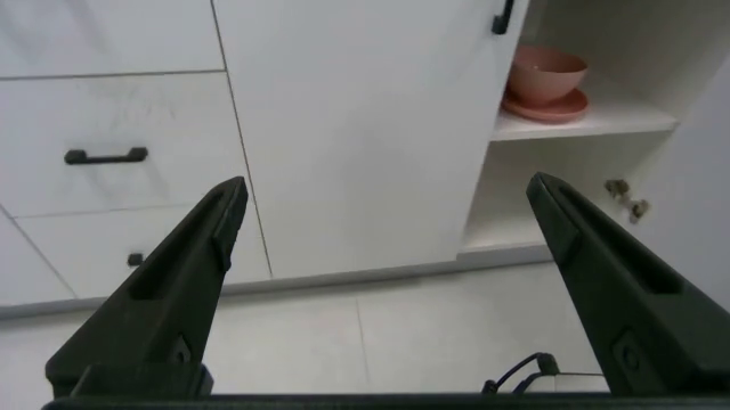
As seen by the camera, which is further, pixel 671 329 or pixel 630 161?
pixel 630 161

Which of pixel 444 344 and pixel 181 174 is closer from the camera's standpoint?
pixel 181 174

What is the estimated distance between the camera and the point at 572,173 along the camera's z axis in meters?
0.93

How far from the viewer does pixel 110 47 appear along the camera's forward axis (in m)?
0.44

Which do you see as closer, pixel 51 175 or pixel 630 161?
pixel 51 175

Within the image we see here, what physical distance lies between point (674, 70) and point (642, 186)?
0.22 meters

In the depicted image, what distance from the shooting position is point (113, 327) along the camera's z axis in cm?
7.1

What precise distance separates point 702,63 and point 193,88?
80.6 cm

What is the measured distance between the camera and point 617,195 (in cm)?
80.1

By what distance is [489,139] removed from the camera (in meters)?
0.59

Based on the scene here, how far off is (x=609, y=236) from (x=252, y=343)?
760 millimetres

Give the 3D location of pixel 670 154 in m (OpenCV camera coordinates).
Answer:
(0.567, -0.109, 0.693)

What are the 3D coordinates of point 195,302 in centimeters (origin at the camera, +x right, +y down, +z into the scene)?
(-4.0, 2.1, 8.8)

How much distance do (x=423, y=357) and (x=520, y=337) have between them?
216mm

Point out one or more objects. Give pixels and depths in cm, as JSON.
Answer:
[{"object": "bowl", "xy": [548, 74], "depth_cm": 62.6}]

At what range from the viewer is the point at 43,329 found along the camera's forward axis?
761 millimetres

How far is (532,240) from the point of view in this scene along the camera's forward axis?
2.747 feet

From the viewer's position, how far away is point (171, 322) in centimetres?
7.6
